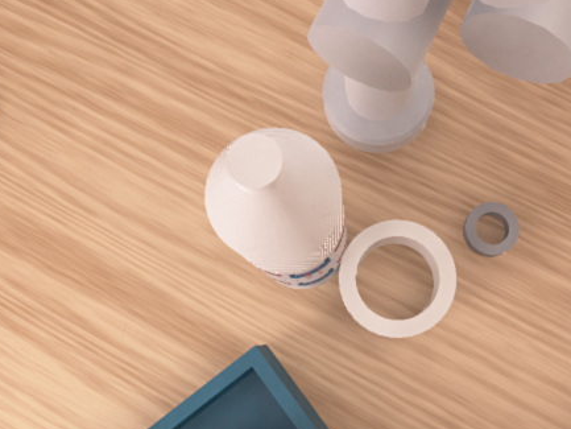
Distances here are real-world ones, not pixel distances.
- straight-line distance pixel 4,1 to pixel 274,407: 512 mm
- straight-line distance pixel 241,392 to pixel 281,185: 325 mm
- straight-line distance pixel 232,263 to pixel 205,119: 152 mm
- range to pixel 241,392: 633 mm
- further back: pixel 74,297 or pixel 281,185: Pixel 74,297
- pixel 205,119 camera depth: 691 mm
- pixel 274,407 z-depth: 627 mm
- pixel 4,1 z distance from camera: 740 mm
